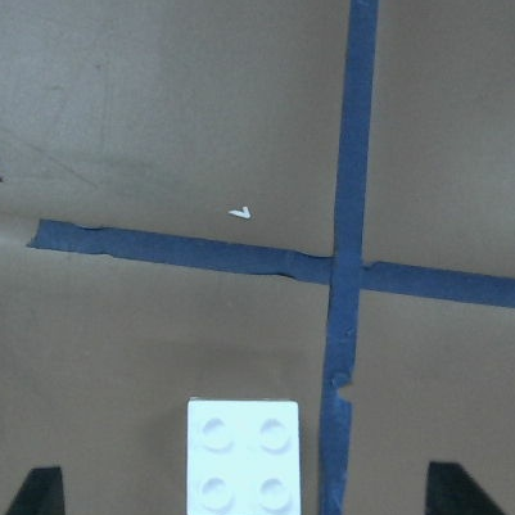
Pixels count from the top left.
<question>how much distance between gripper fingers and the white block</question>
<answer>1.0 cm</answer>
